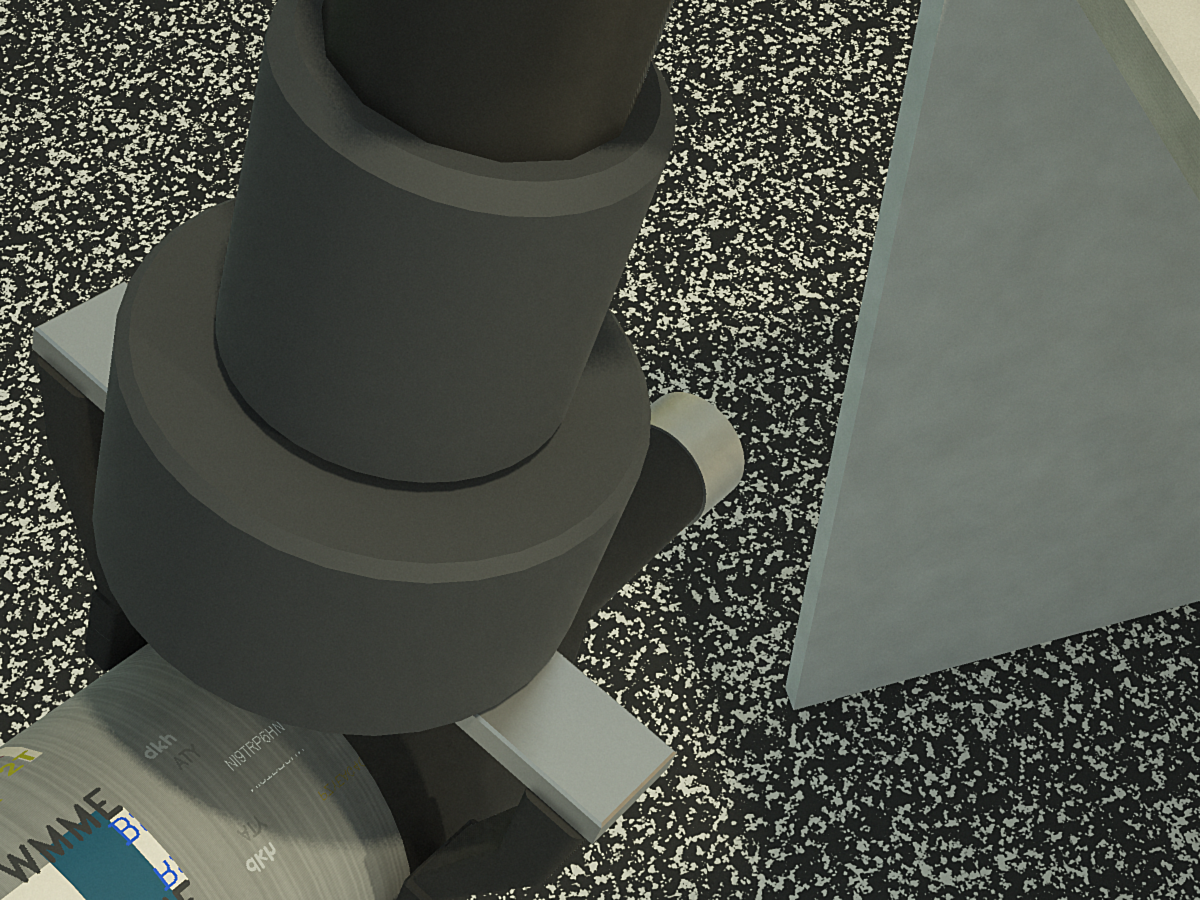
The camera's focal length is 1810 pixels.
depth gap the spot at pixel 814,13 vs the spot at pixel 585,237 (millimeters):
1632
depth gap the spot at pixel 997,167 vs the spot at pixel 371,320 (millimeters):
688
depth gap the spot at pixel 705,382 vs the spot at pixel 443,752 (millimeters):
1263
the spot at pixel 227,369 camera depth (millimeters):
256
